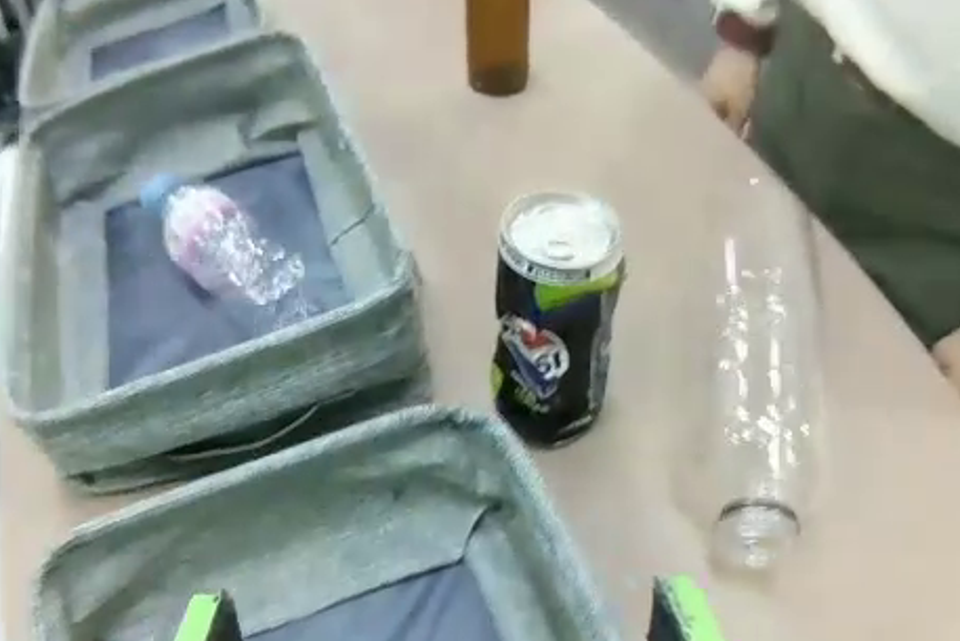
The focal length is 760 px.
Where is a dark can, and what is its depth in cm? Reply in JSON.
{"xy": [555, 318], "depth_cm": 33.6}
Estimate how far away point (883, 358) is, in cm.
43.2
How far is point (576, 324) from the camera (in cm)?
33.8
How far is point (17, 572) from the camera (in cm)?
38.6
